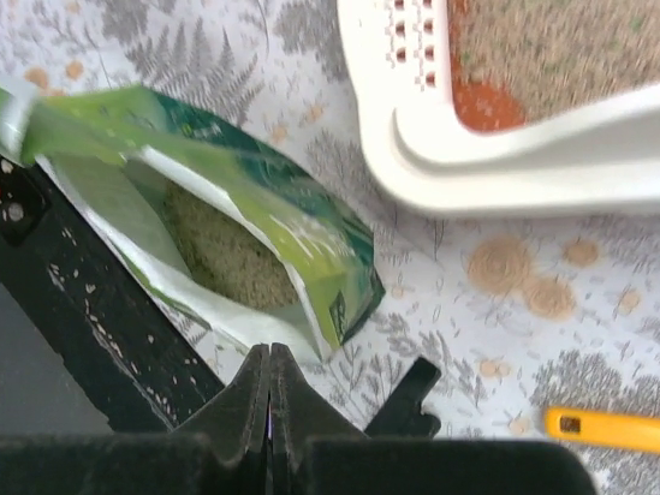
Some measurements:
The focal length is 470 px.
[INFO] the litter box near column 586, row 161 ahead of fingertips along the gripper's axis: 12.4 centimeters
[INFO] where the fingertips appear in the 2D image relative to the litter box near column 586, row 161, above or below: below
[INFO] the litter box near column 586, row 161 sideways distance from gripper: 15.9 centimeters to the right
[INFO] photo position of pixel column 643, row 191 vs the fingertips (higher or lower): higher
